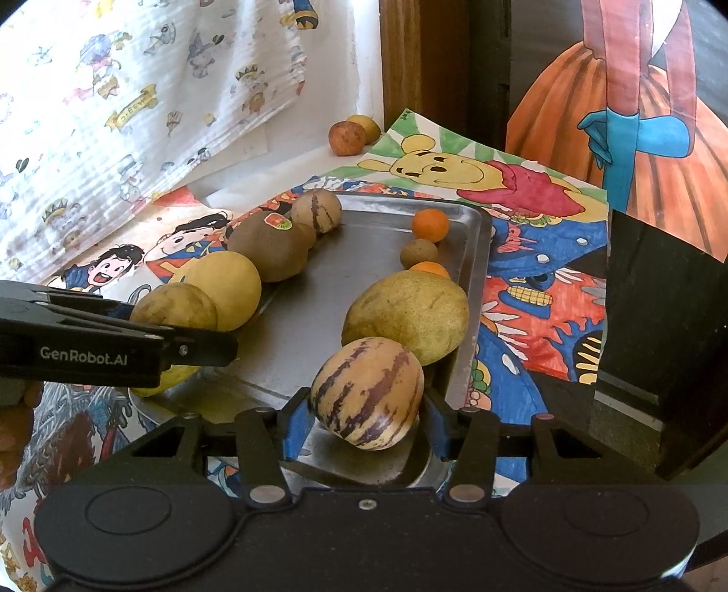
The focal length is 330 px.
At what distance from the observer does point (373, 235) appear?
1.014 ft

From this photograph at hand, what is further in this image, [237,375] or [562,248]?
[562,248]

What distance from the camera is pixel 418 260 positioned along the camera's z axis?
0.819 feet

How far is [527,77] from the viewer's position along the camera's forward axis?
1.682ft

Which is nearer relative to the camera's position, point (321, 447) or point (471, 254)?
point (321, 447)

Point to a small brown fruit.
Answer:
(419,253)

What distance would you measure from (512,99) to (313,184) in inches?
19.36

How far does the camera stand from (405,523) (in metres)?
0.049

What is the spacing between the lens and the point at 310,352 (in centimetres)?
20.7

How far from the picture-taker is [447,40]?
1.561ft

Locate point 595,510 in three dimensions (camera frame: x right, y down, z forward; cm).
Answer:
(4.1, 3.5, 4.3)

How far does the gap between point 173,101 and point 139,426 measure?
0.357m

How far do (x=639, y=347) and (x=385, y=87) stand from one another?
2.825 ft

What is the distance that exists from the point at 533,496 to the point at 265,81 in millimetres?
515

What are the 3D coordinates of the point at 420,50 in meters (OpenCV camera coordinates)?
(0.087, -0.437, 0.437)

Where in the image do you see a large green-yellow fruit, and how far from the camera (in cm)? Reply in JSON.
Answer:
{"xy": [407, 314], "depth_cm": 16.2}

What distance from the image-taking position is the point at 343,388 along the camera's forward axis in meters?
0.117

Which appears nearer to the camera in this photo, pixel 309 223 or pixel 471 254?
pixel 471 254

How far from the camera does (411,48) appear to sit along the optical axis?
43.8cm
